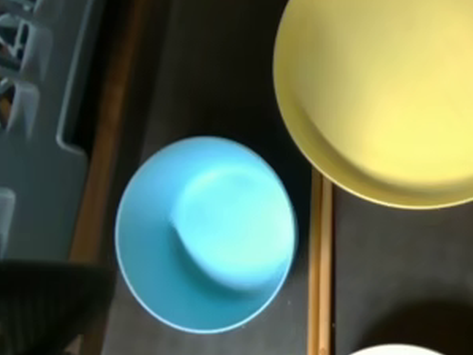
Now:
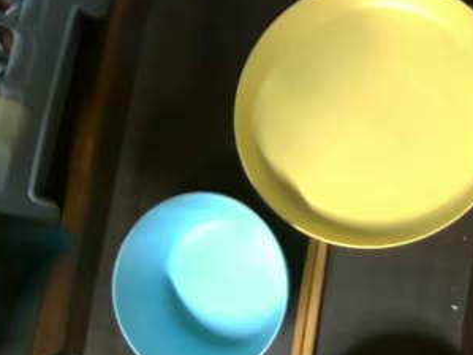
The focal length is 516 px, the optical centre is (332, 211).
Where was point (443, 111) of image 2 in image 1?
out of view
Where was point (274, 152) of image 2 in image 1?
[313, 102]
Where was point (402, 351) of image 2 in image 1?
[443, 319]
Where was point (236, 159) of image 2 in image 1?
[274, 106]
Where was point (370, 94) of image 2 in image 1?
[421, 44]
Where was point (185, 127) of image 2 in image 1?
[221, 74]
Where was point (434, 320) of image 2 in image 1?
out of view
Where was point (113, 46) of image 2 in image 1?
out of view
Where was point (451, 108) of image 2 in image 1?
out of view
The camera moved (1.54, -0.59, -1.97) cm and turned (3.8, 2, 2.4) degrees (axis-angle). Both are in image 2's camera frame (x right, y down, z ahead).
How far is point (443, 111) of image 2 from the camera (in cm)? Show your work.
Match in image 1: out of view, so can't triangulate
Depth ≈ 34.8 cm
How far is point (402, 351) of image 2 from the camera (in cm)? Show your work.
Match in image 1: (443, 319)
Lens distortion: small
With the camera's turn undone = (443, 319) rotated by (-3.8, -2, -2.4) degrees = (431, 350)
Disparity in x = 431 - 402 = 29 px
Pixels from centre = 431 - 332 = 99 px
Depth = (focal length · move right - pixels from centre · move ahead) / disparity = (516 · 1.54 - 99 · (-1.97)) / 29 = (794.64 - (-195.03)) / 29 = 989.67 / 29 = 34.1 cm
